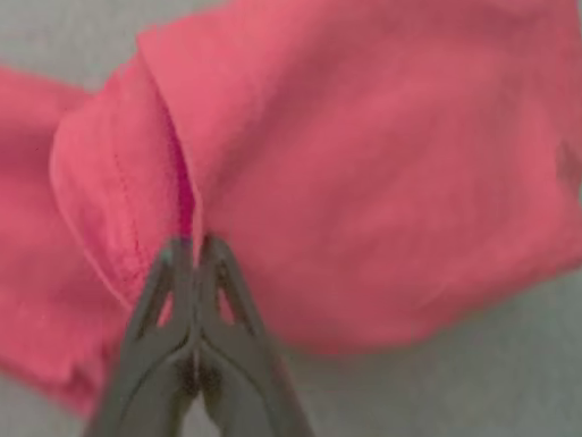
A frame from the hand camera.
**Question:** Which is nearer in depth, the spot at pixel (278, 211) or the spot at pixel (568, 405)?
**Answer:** spot at pixel (278, 211)

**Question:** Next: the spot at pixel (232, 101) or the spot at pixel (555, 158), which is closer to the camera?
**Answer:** spot at pixel (232, 101)

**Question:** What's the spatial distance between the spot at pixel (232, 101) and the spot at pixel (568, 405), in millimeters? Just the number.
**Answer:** 176

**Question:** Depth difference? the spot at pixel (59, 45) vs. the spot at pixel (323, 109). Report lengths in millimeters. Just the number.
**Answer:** 61

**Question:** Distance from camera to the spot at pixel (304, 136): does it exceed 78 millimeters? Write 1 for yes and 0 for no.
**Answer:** 1

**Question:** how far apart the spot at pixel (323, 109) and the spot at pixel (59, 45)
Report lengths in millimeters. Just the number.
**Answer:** 126

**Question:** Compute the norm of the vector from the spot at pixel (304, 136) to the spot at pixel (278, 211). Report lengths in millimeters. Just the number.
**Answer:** 23

